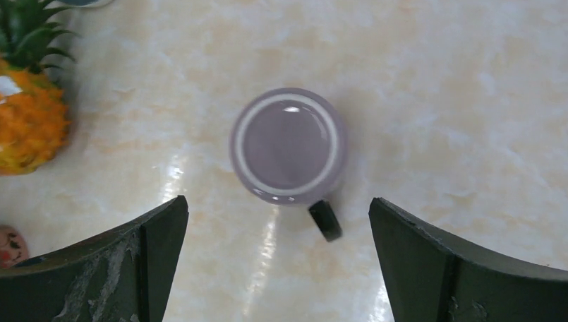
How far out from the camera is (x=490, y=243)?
0.851ft

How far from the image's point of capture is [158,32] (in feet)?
1.08

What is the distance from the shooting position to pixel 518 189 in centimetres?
26.1

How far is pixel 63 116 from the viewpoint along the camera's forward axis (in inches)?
11.86

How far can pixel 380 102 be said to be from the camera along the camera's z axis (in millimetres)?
286

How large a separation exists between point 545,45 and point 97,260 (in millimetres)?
367

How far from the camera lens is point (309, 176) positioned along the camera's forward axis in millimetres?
203

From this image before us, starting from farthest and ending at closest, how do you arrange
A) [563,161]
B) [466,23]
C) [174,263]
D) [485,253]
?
[466,23] > [563,161] > [174,263] > [485,253]

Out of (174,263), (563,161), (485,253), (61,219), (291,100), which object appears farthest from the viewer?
(61,219)

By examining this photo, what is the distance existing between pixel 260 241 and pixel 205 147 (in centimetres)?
10.7

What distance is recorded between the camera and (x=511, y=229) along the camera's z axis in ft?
0.85

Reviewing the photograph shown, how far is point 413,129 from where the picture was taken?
279 millimetres

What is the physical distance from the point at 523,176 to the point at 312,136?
0.654 feet

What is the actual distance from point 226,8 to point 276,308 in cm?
30.5

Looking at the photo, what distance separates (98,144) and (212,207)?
0.14 metres

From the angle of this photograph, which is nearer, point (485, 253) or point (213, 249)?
point (485, 253)

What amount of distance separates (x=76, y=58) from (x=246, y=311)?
328 mm

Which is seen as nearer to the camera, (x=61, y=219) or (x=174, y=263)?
(x=174, y=263)

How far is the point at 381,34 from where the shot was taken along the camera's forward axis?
11.55 inches

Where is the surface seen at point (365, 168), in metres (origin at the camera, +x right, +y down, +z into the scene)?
(0.076, 0.007, 0.282)

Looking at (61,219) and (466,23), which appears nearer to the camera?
(466,23)

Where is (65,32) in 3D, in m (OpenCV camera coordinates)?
(-0.234, -0.138, 0.326)

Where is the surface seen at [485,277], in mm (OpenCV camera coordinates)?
(43, 25, 65)
